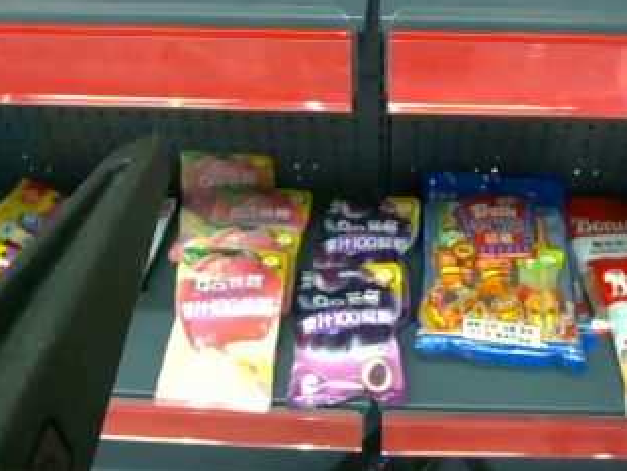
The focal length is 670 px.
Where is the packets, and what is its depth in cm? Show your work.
Pixel: (500, 271)
Endpoints: (423, 265), (572, 273)
Apparent span = √((572 − 423)² + (273 − 265)²) = 149 px
Real span ≈ 15.1 cm
Distance = focal length × real span ÷ apparent span = 670 × 15.1 ÷ 149 = 67.9 cm
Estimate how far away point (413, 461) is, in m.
0.92
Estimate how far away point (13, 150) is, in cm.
78.3
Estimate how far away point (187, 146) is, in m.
0.77
